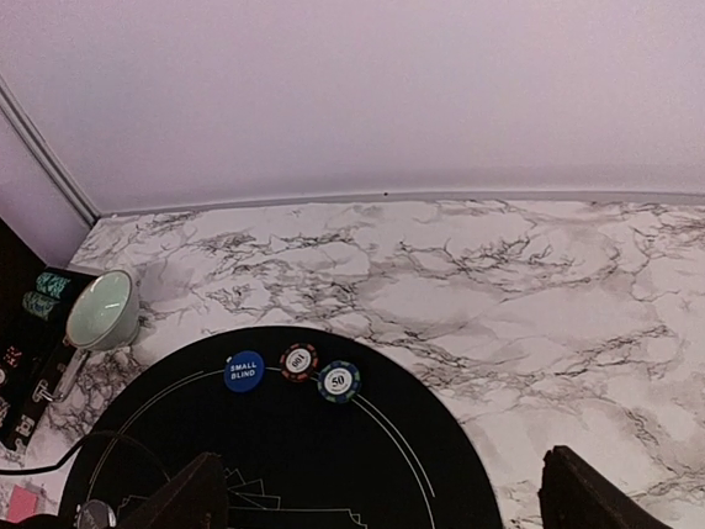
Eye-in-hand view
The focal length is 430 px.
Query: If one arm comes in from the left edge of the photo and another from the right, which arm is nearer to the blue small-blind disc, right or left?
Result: left
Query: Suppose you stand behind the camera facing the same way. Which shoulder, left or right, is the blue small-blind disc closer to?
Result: left
